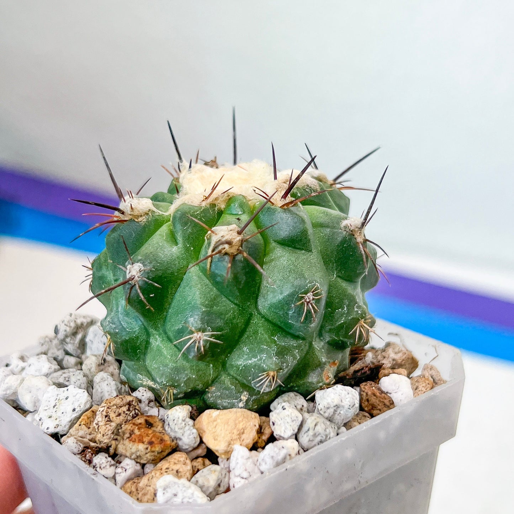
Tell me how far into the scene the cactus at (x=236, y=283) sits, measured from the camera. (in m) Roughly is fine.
0.15
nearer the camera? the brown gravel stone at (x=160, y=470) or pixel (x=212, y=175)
brown gravel stone at (x=160, y=470)
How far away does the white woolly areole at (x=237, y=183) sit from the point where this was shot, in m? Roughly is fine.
0.17
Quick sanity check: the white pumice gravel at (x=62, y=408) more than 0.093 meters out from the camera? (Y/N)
Y
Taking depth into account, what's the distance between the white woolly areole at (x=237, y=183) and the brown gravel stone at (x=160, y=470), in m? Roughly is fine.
0.06
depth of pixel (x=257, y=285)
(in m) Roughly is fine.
0.16
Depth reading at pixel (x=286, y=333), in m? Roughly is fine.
0.16
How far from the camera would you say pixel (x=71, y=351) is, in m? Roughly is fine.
0.19
